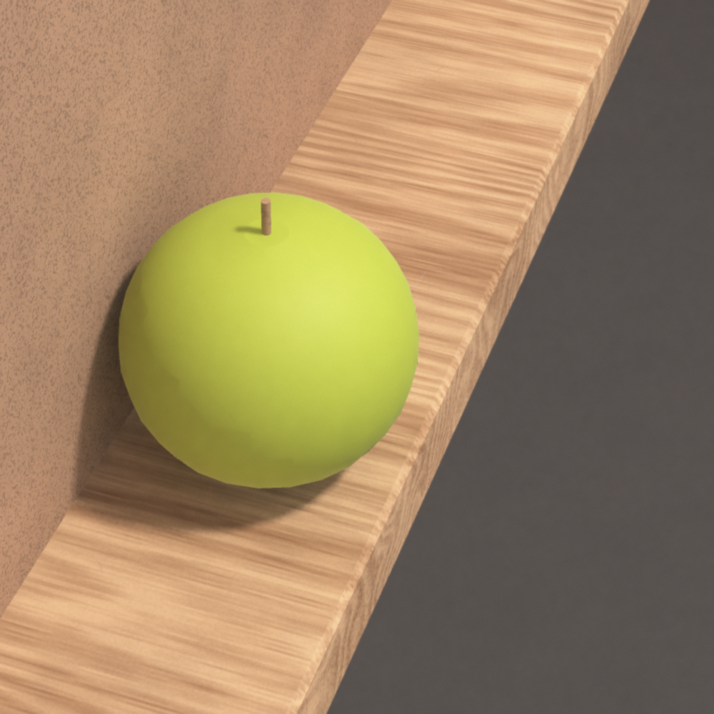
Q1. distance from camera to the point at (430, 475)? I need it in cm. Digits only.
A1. 59.1

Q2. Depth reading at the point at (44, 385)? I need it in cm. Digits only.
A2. 51.0

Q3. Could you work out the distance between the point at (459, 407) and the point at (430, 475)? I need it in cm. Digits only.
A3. 2.8

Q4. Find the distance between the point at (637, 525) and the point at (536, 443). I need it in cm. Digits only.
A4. 11.0

